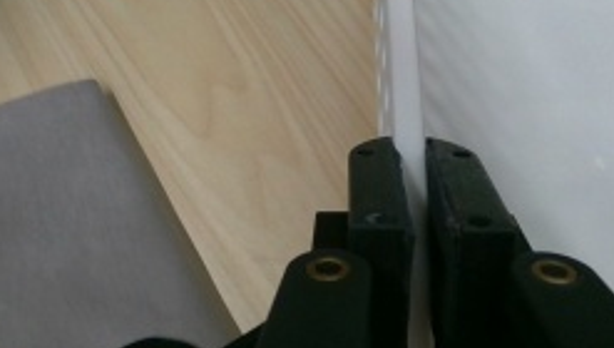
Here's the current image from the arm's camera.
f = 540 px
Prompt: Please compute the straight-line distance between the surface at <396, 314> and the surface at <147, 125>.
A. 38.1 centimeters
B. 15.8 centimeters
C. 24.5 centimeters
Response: B

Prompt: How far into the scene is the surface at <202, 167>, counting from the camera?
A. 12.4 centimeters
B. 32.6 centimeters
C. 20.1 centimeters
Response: C

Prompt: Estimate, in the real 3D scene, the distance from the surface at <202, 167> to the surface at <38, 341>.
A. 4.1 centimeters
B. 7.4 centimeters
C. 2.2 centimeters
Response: B

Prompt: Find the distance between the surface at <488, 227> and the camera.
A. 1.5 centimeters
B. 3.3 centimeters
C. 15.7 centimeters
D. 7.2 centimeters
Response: D

